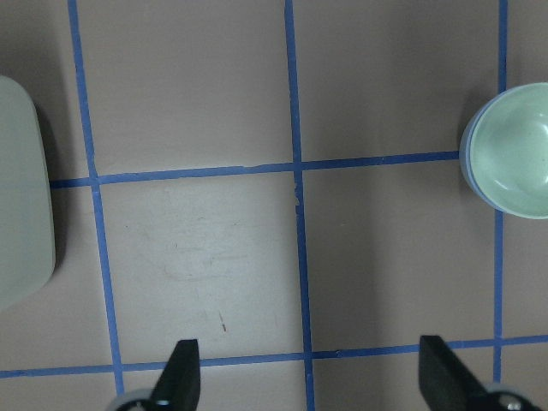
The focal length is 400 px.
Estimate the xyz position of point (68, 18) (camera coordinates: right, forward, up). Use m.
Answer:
(-0.234, 0.440, 0.208)

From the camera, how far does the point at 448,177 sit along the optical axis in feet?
1.546

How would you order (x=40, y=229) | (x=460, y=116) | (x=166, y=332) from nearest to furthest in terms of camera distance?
(x=40, y=229) < (x=460, y=116) < (x=166, y=332)

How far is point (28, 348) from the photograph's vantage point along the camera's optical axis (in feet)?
1.635

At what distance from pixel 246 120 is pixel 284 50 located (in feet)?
0.291

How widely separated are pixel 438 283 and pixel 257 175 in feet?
0.856

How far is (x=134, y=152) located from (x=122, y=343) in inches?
9.44

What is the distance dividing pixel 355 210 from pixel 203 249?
0.623 feet

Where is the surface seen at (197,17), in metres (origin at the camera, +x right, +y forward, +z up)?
(-0.090, 0.441, 0.209)

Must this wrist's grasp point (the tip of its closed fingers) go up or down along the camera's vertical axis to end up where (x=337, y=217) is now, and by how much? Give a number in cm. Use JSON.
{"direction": "up", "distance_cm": 4.3}

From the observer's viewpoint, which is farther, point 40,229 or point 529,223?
point 529,223

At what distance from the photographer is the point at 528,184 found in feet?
1.494

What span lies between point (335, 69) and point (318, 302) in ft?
0.914

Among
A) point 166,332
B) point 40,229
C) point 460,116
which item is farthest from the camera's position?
point 166,332

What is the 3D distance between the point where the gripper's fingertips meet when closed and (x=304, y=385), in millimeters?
390

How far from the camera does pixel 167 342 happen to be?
0.498 meters

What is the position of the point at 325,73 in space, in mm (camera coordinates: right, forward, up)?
(55, 451, 150)

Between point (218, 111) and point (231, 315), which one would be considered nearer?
point (218, 111)

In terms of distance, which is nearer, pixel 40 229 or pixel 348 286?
pixel 40 229

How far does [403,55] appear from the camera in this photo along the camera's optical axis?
1.473 feet

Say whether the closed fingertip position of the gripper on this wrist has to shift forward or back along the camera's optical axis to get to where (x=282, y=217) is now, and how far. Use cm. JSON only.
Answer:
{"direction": "forward", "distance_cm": 31.5}

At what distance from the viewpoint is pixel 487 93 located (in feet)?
1.504

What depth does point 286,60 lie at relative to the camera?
0.448m

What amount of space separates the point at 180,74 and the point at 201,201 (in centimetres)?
14.7

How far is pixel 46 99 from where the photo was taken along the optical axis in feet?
1.485

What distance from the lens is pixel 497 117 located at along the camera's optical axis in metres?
0.441

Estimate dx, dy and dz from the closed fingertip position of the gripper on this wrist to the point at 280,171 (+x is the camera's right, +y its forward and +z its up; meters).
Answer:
(-0.009, 0.306, 0.098)
